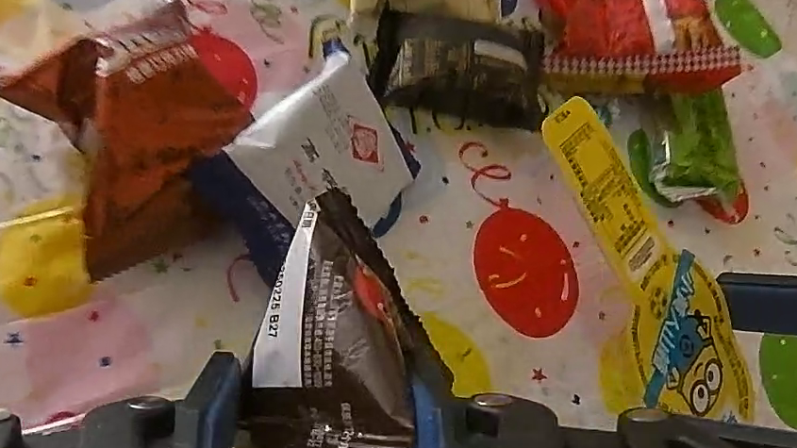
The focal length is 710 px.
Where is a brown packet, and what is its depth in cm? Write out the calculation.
Pixel: (339, 348)
Edges: (265, 313), (450, 377)
Span in pixels = √((450 − 265)² + (377 − 313)²) = 196 px
True span ≈ 4.0 cm
Depth = focal length × true span / span in pixels = 710 × 4.0 / 196 = 14.5 cm
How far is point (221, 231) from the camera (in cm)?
24.7
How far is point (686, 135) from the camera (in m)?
0.29
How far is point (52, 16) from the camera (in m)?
0.28
